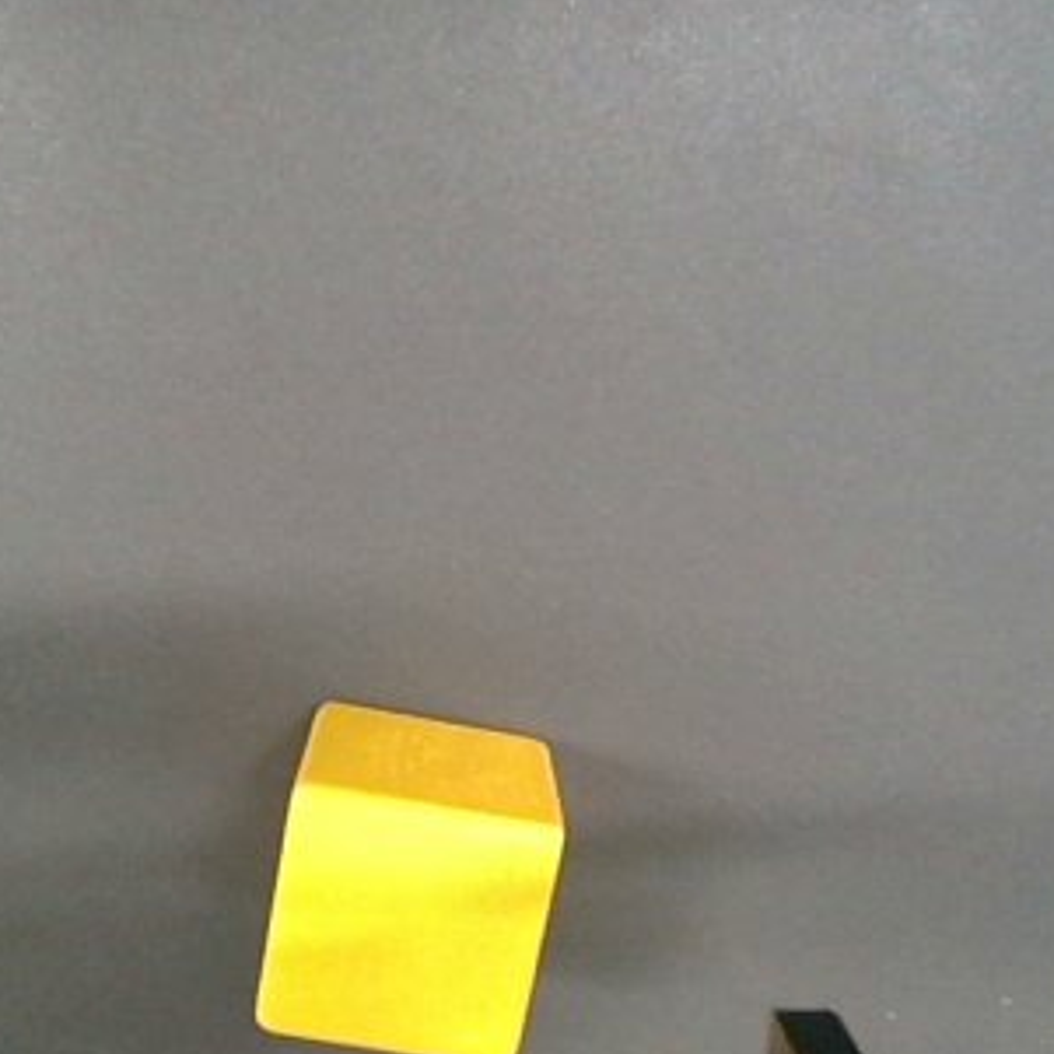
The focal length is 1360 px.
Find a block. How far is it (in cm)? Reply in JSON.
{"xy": [414, 884], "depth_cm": 24.2}
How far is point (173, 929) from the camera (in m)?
0.30
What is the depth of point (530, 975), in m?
0.25
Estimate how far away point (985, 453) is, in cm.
28.0
